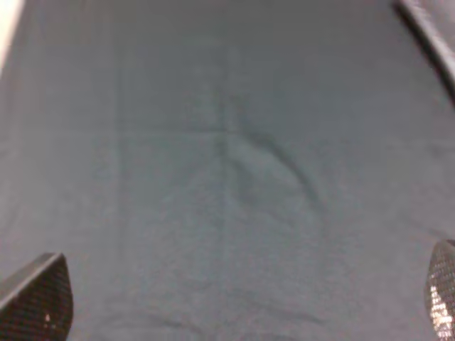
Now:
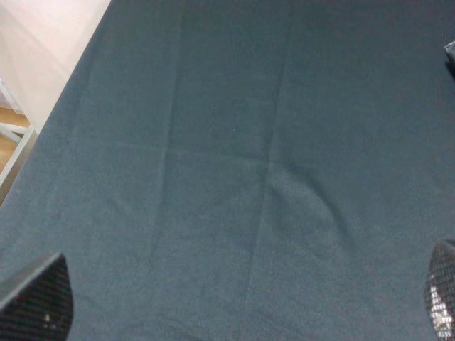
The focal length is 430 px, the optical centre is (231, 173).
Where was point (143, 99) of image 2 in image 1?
[84, 80]
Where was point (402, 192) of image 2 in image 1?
[362, 147]
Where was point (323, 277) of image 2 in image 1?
[295, 243]
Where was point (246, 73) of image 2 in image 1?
[191, 39]
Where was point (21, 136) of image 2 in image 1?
out of view
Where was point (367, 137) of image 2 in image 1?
[323, 94]
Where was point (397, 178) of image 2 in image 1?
[356, 133]
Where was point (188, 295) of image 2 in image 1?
[163, 282]
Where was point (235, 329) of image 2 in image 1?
[215, 308]
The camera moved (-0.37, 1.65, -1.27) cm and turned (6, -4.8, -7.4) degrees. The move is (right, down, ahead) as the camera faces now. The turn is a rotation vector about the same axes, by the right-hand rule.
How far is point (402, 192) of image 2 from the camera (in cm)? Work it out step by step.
Same point in image 1: (362, 147)
Lens distortion: small
With the camera's turn undone = (362, 147) rotated by (-6, 4.8, 7.4) degrees = (402, 212)
Shift in y = 212 - 192 = 20 px
Pixels from centre = 212 - 173 = 39 px
Depth = (focal length × move down - pixels from centre × move ahead) / shift = (430 × 1.65 - 39 × (-1.27)) / 20 = (709.5 - (-49.53)) / 20 = 759.03 / 20 = 38.0 cm
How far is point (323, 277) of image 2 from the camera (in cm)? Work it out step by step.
Same point in image 1: (295, 243)
Lens distortion: small
With the camera's turn undone = (295, 243) rotated by (-6, 4.8, 7.4) degrees = (321, 302)
Shift in y = 302 - 277 = 25 px
Pixels from centre = 302 - 173 = 129 px
Depth = (focal length × move down - pixels from centre × move ahead) / shift = (430 × 1.65 - 129 × (-1.27)) / 25 = (709.5 - (-163.83)) / 25 = 873.33 / 25 = 34.9 cm
